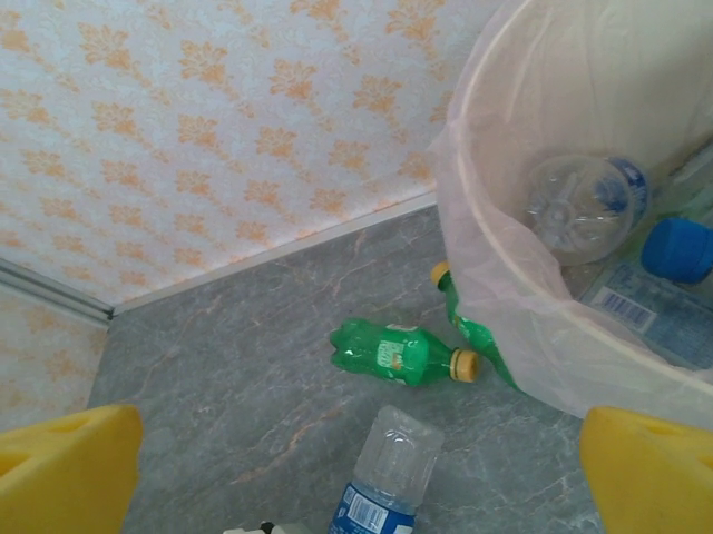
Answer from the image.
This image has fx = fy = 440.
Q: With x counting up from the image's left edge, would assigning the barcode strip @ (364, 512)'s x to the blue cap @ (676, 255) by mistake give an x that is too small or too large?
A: Too small
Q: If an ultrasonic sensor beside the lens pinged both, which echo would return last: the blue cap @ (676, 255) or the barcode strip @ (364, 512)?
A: The barcode strip
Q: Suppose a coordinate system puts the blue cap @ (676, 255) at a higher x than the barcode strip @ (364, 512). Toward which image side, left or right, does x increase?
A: Right
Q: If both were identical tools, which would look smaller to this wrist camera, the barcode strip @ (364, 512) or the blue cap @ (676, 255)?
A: The barcode strip
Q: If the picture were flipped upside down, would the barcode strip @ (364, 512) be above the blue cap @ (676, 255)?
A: Yes
